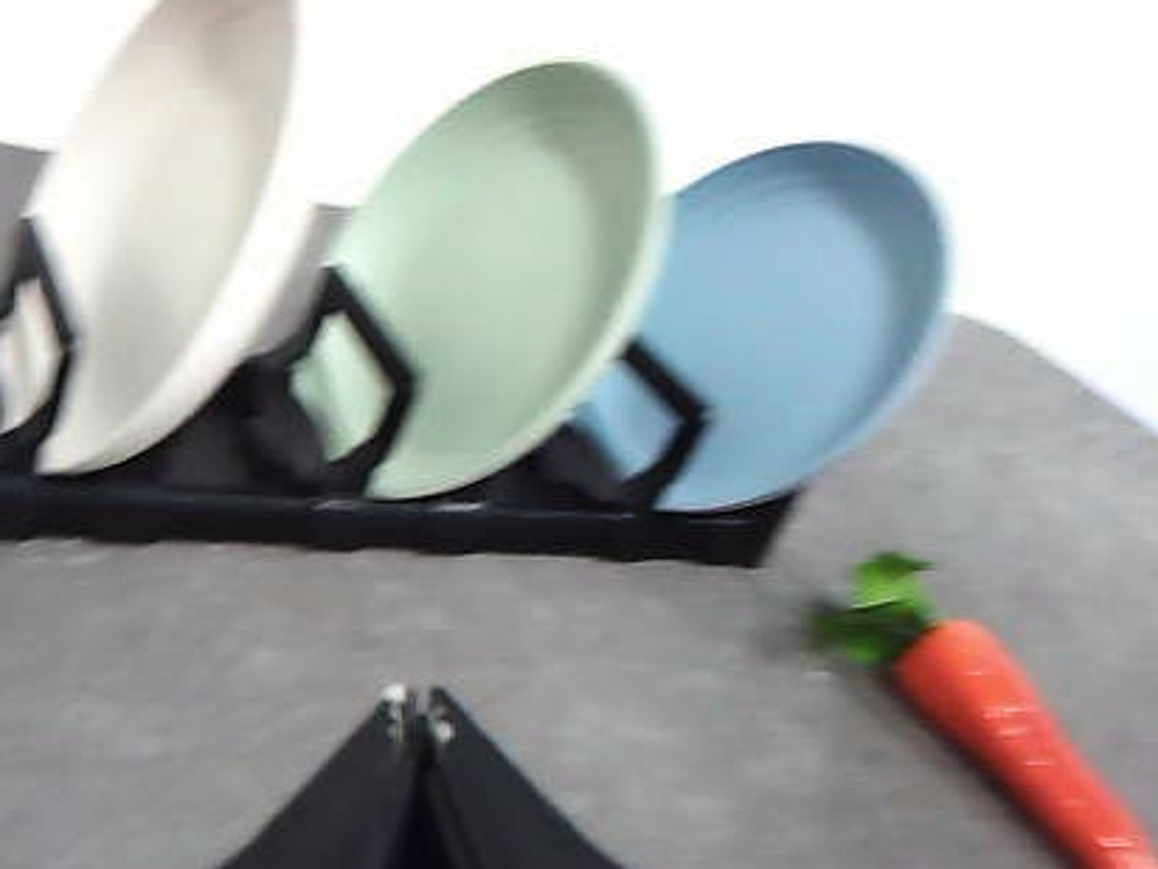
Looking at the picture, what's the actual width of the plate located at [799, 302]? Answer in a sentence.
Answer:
I'd estimate 0.144m.
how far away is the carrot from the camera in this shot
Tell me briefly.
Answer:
Looks like 0.525m.
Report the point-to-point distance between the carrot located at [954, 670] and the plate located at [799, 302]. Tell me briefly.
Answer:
Looks like 0.183m.
